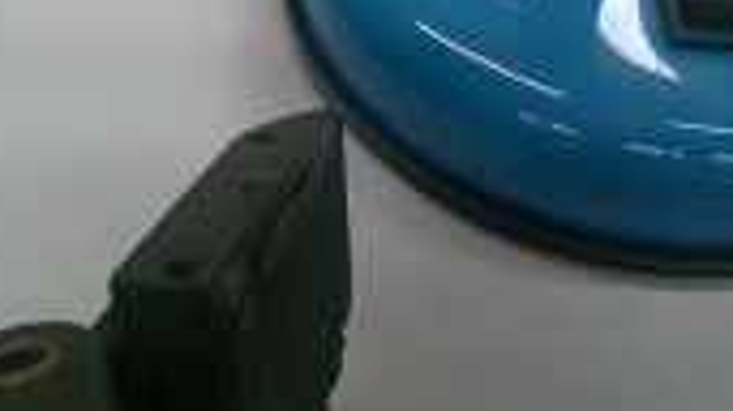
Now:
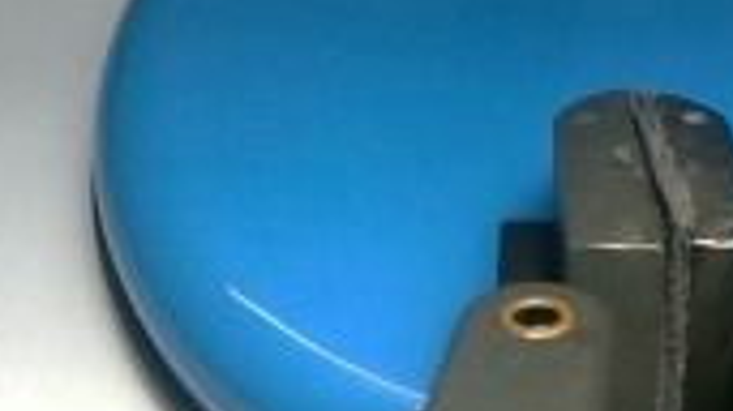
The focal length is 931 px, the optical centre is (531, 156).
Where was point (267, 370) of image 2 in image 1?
[428, 62]
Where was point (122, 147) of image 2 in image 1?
out of view
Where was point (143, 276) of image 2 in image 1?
out of view
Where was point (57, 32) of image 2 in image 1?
out of view
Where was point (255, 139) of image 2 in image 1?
out of view
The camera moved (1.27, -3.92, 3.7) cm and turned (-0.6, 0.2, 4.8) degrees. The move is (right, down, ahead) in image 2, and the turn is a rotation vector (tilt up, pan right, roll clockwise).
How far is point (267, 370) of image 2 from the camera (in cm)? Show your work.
Match in image 1: (428, 62)
Lens distortion: small
Without the rotation = (428, 62) rotated by (0.6, -0.2, -4.8) degrees = (417, 61)
Parallax in y = 61 - 370 = -309 px
Pixels from centre = 61 - 156 = -95 px
Depth = (focal length · move down - pixels from centre · move ahead) / parallax = (931 · (-3.92) - (-95) · 3.7) / (-309) = (-3649.52 - (-351.5)) / (-309) = -3298.02 / (-309) = 10.7 cm
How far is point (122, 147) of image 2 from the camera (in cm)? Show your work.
Match in image 1: out of view, so can't triangulate
Estimated depth ≈ 12.1 cm
